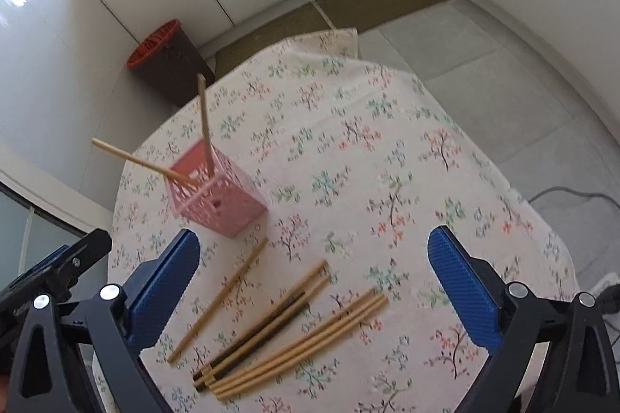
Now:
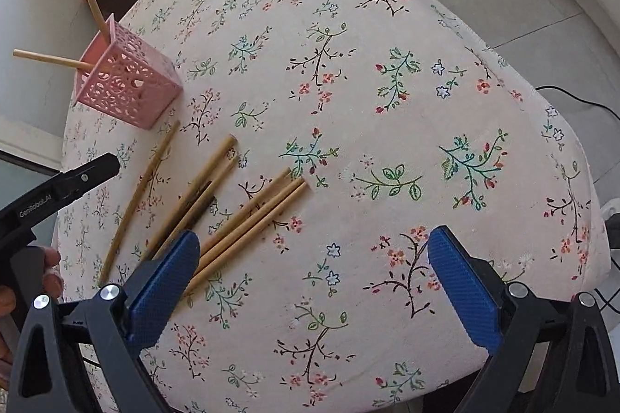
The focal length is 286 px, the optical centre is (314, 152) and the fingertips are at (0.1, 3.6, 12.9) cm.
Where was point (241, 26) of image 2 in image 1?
[321, 160]
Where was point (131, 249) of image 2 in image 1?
[213, 336]
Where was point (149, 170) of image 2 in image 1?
[237, 275]
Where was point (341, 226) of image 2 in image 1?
[410, 324]
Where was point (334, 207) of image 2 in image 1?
[405, 313]
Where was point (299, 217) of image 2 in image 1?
[379, 320]
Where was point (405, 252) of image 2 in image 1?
[451, 339]
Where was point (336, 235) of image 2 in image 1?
[406, 331]
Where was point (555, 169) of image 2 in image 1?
[551, 278]
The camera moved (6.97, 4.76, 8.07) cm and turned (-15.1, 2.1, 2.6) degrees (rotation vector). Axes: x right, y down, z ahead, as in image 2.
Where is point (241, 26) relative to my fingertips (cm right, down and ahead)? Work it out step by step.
In image 1: (321, 160)
Lens distortion: too large to triangulate
Depth by eye ≈ 27.0 cm
Right of the camera ≈ -7.6 cm
Down from the camera ≈ -13.2 cm
From the fingertips = (right, down, depth) - fingertips = (-7.6, -13.2, 27.0) - (0.1, 3.6, 12.9) = (-7.7, -16.8, 14.1) cm
Would the fingertips close on that exact spot? no
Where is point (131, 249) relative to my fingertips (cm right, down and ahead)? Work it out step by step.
In image 1: (213, 336)
Lens distortion: too large to triangulate
Depth by eye ≈ 24.7 cm
Right of the camera ≈ -19.6 cm
Down from the camera ≈ 10.4 cm
From the fingertips = (right, down, depth) - fingertips = (-19.6, 10.4, 24.7) - (0.1, 3.6, 12.9) = (-19.7, 6.8, 11.8) cm
Would the fingertips close on that exact spot? no
